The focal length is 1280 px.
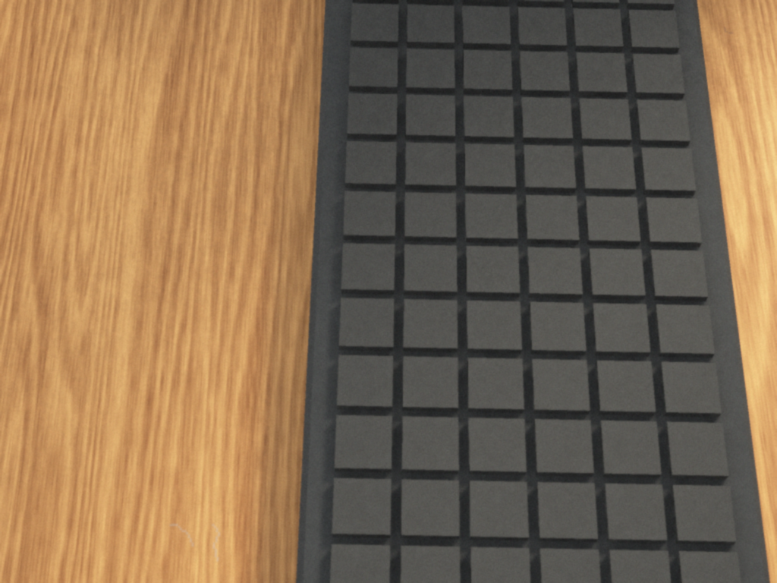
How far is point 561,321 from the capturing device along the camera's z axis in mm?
383

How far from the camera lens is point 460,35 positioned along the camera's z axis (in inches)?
17.21

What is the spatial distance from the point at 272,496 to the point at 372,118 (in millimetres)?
127

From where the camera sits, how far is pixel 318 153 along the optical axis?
0.415 m

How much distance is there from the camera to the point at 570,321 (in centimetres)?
38.3

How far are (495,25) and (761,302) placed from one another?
12.8 cm

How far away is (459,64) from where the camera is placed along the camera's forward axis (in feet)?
1.415

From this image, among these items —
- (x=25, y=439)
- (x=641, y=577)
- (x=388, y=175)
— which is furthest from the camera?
(x=388, y=175)

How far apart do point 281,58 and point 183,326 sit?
0.355 feet

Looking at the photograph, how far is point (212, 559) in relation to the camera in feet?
1.196

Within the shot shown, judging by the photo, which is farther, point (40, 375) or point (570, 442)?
point (40, 375)

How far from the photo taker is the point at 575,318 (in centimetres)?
38.3

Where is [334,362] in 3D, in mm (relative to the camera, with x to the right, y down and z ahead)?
(-16, 21, 379)

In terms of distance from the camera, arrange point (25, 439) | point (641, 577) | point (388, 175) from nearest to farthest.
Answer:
point (641, 577)
point (25, 439)
point (388, 175)

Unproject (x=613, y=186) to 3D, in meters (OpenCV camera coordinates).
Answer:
(0.071, -0.033, 0.406)

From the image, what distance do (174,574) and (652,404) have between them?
0.475ft

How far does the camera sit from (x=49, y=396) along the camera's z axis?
1.271 ft

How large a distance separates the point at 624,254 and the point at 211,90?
0.153 metres

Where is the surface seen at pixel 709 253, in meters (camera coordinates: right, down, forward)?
(0.100, -0.012, 0.398)

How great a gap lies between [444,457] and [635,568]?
60mm

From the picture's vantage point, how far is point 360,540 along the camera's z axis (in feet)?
1.159

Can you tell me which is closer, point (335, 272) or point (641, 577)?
point (641, 577)

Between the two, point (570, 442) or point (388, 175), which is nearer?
point (570, 442)
